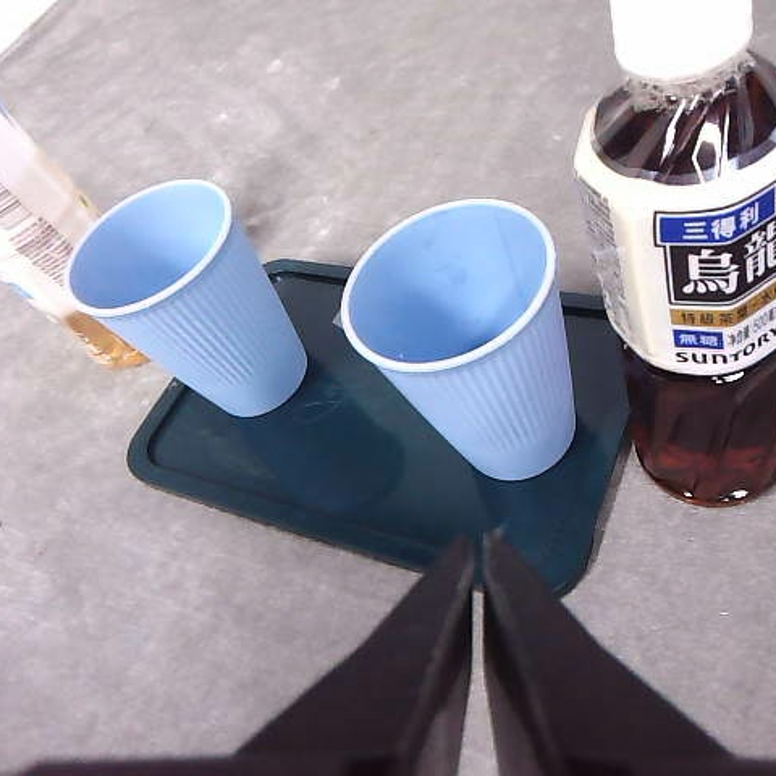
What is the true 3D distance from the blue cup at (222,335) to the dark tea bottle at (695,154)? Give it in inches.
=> 9.5 inches
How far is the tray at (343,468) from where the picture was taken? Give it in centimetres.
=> 36.4 centimetres
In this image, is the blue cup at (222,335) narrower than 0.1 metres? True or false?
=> True
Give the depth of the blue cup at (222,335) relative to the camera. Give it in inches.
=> 13.4 inches
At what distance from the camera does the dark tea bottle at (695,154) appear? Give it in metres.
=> 0.174 metres
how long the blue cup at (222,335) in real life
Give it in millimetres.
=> 119 millimetres
